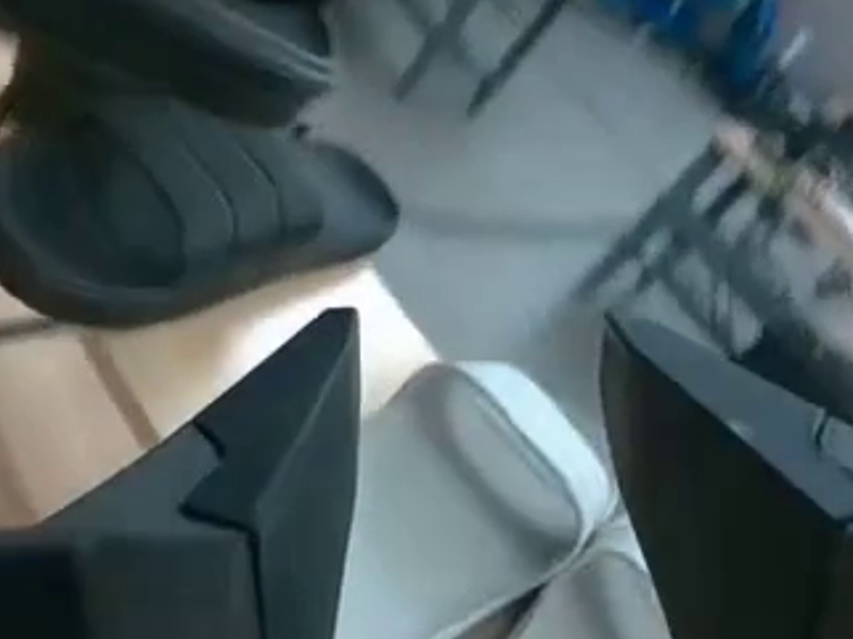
is the robot's hand on the left or right of the black slide seen at [149, 210] in this shot? -> Right.
Toward the black slide seen at [149, 210], does the white slide seen at [486, 483] need to move up or down in the image? -> Up.
In the wrist camera image, does the white slide seen at [486, 483] need to be moved right or left to be at the black slide seen at [149, 210]? -> Left.
